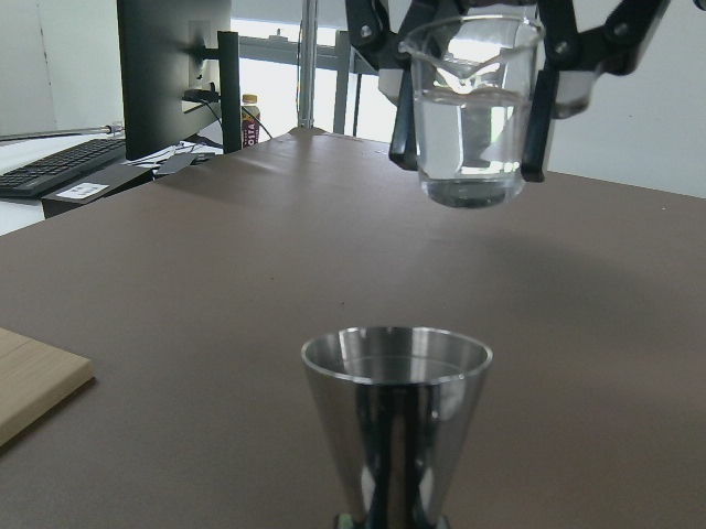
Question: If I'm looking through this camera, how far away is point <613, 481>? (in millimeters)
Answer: 373 millimeters.

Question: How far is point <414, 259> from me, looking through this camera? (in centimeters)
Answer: 68.8 centimeters.

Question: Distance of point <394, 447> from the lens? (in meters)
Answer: 0.110 meters.

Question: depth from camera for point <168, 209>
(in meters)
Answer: 0.769 meters.

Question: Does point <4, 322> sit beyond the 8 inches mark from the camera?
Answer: Yes.

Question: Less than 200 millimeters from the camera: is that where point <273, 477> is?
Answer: No.

